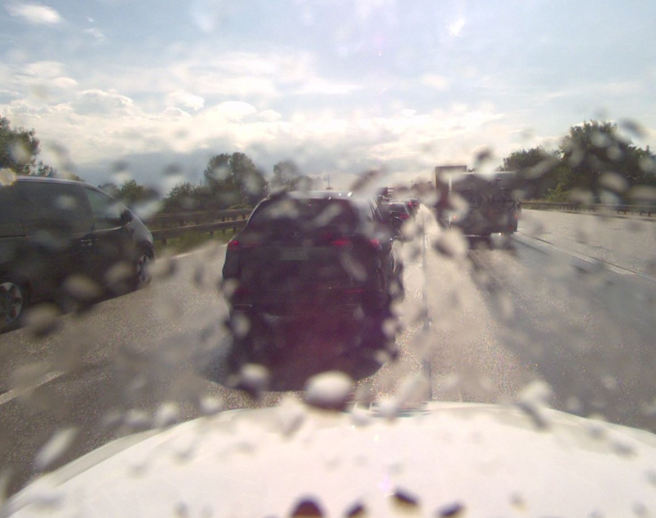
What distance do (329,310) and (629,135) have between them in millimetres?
56717

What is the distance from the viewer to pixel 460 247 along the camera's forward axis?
17.8 m

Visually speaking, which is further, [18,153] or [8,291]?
[18,153]

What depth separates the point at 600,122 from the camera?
53932 mm

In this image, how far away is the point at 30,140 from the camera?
46543 mm

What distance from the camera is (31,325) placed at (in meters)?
7.54

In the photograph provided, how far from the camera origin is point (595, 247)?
15.2m

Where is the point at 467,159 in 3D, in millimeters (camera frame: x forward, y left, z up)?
(42502, -11441, 7919)

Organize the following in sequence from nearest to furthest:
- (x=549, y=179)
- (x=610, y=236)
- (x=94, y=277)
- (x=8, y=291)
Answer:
1. (x=8, y=291)
2. (x=94, y=277)
3. (x=610, y=236)
4. (x=549, y=179)

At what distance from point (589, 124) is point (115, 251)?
179ft

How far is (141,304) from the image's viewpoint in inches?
345

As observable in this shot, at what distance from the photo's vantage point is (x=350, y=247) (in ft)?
18.5

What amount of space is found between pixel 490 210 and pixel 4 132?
123 ft

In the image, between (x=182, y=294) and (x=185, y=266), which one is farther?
(x=185, y=266)

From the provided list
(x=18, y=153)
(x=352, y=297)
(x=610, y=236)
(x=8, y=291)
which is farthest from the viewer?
(x=18, y=153)

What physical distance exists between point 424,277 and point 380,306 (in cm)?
494

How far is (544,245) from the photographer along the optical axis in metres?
17.0

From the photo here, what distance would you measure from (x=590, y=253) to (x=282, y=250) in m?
10.5

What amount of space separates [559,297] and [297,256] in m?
4.43

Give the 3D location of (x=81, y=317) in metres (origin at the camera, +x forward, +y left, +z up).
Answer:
(7.93, 3.29, -0.73)

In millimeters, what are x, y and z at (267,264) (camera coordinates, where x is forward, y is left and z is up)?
(5695, 575, -38)

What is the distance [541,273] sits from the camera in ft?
33.4

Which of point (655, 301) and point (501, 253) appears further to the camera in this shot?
point (501, 253)
